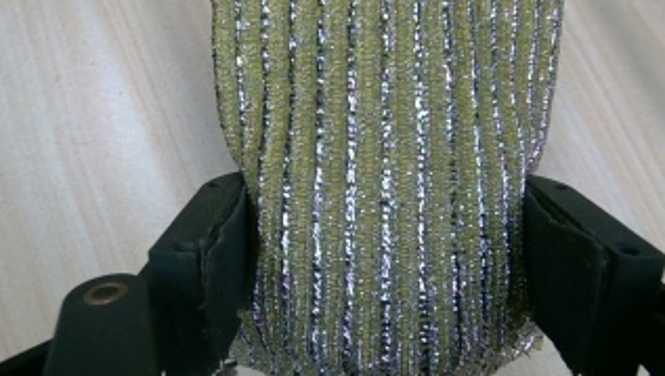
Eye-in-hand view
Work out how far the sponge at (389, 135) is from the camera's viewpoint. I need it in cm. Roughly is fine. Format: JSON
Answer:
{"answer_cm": 8}
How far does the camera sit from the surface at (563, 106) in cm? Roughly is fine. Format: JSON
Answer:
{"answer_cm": 16}
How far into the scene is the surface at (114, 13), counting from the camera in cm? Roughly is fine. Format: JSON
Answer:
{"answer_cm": 16}
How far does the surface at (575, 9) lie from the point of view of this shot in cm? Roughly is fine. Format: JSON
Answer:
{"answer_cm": 16}
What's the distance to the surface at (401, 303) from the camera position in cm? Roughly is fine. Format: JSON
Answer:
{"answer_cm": 8}
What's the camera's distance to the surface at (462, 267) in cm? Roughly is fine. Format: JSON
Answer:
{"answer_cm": 8}
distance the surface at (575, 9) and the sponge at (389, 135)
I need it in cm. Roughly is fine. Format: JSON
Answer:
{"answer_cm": 13}
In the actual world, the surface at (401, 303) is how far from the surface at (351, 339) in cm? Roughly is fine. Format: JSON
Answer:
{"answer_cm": 1}
